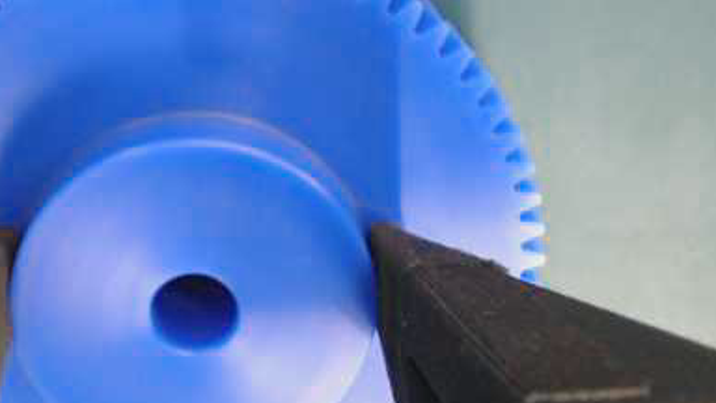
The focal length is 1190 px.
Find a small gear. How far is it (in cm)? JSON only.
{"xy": [187, 103], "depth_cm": 16.3}
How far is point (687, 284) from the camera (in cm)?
19.5
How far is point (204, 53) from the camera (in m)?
0.160
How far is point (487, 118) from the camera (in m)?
0.165
